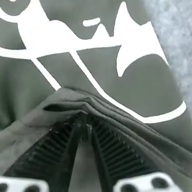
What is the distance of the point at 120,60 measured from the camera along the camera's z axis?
10.6 cm

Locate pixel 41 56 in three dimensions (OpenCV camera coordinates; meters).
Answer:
(-0.029, -0.021, 0.105)

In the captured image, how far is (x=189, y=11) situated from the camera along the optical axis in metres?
0.105

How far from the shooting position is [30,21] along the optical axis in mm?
98

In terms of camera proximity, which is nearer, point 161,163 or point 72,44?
point 72,44

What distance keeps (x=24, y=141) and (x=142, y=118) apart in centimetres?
7.3

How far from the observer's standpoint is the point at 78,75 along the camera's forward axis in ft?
0.361

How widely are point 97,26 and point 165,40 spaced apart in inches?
1.55

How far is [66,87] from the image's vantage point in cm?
11.3

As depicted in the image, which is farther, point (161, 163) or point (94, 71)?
point (161, 163)

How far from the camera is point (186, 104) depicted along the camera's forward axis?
12.1cm

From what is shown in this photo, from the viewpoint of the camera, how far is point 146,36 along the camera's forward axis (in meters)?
0.102

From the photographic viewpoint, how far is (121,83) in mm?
112

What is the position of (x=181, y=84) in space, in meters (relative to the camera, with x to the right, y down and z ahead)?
(0.051, -0.007, 0.118)

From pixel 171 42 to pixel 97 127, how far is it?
64mm

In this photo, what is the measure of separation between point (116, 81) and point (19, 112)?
5.8 cm

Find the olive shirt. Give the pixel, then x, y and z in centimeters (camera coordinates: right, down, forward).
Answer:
[71, 64], at (-1.3, -1.7, 10.7)
